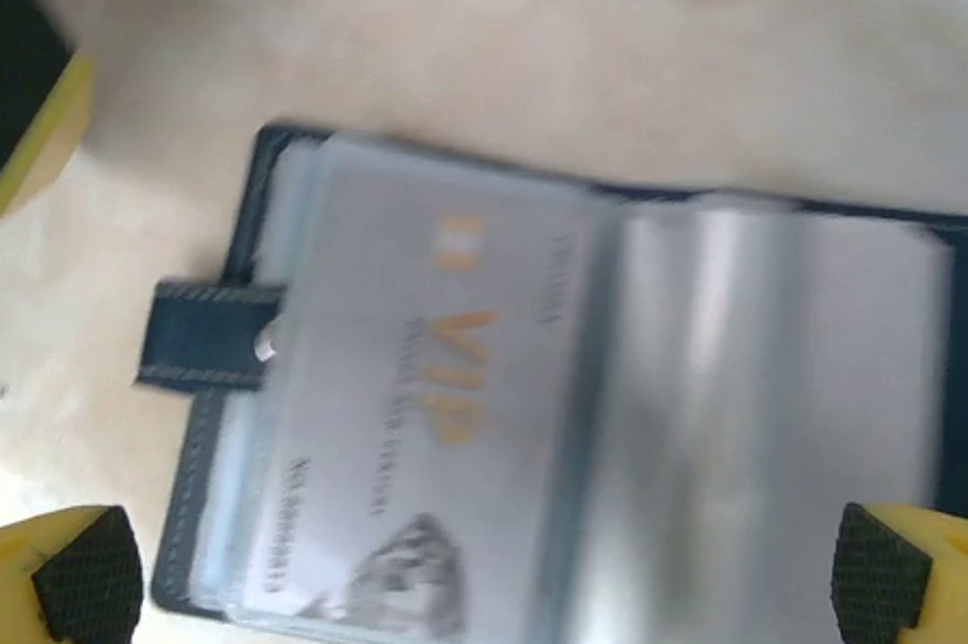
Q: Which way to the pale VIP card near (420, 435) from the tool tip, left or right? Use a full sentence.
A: Measured against the claw, the pale VIP card near (420, 435) lies left.
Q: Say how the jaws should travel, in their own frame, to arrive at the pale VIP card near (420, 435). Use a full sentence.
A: Using the gripper's own axes, the move from the fingertips to the pale VIP card near (420, 435) is 1.3 centimeters left, 3.9 centimeters down and 6.7 centimeters forward.
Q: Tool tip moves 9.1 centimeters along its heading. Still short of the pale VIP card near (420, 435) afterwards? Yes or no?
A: no
